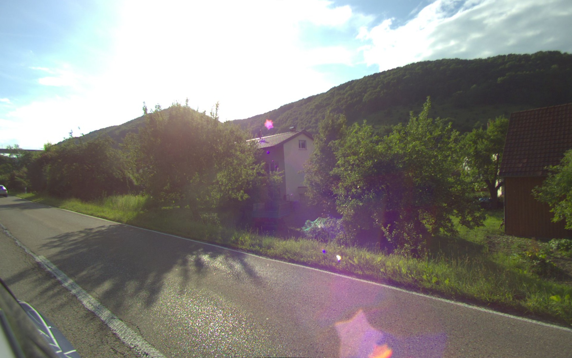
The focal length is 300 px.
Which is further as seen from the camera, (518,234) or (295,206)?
(295,206)

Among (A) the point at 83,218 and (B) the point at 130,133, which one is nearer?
(A) the point at 83,218

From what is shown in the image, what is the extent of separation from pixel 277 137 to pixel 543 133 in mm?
25514

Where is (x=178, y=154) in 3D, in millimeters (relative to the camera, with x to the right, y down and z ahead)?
(-4450, -988, 12827)

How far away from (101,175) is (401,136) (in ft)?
102

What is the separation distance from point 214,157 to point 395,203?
9.70 metres

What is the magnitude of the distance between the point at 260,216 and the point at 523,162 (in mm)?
16427

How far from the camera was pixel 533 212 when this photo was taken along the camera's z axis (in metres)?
17.7

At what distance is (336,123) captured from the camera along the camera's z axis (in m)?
22.2

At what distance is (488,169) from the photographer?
27538 mm

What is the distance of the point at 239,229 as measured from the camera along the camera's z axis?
60.1ft

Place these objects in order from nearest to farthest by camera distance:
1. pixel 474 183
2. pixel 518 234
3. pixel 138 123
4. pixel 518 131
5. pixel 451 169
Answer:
pixel 474 183 → pixel 451 169 → pixel 138 123 → pixel 518 234 → pixel 518 131

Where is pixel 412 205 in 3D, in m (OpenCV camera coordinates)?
(3.24, 0.65, 7.35)

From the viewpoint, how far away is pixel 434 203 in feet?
24.2

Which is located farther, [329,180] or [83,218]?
[329,180]

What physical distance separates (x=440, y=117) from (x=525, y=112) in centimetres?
1570

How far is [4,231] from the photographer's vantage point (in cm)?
928

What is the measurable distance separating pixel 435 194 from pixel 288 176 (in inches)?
1050

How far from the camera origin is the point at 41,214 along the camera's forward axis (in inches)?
577

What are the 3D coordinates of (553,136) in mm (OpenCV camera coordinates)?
(16475, -2465, 18009)

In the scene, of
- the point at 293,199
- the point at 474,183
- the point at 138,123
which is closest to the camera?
the point at 474,183

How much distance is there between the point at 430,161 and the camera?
299 inches

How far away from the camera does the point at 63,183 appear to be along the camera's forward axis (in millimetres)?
27820
